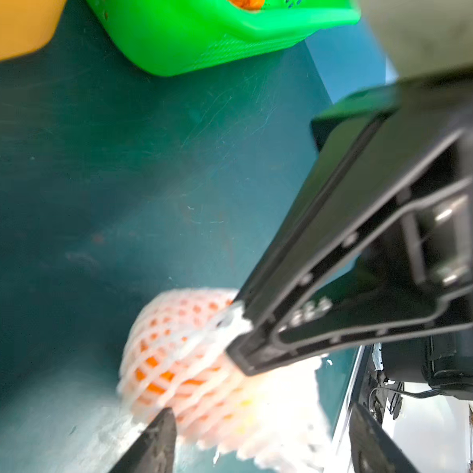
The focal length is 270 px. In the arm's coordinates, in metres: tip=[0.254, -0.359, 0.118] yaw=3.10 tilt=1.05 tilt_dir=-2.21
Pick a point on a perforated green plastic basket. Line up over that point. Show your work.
Perforated green plastic basket: pixel (177, 37)
Spot straight below the gripper: (145, 382)
Offset right in the image ≈ -0.031 m (as if seen from straight overhead; perspective puts the point's pixel right of the landing spot)
Offset up in the image ≈ 0.198 m
Image right, in the arm's axes = (cos(yaw), sin(yaw)) = (cos(3.10), sin(3.10)) = (-0.999, 0.042)
Image up, in the arm's axes = (-sin(yaw), cos(yaw)) = (-0.042, -0.999)
Move = offset right × image right + offset up × image up = -0.031 × (-0.999, 0.042) + 0.198 × (-0.042, -0.999) = (0.023, -0.199) m
Goal = tip + move = (0.254, -0.359) + (0.023, -0.199) = (0.277, -0.558) m
Length of the move = √(0.023² + (-0.199)²) = 0.200 m
Lined up before moving (within 0.02 m)? 0.200 ≥ 0.02, so no
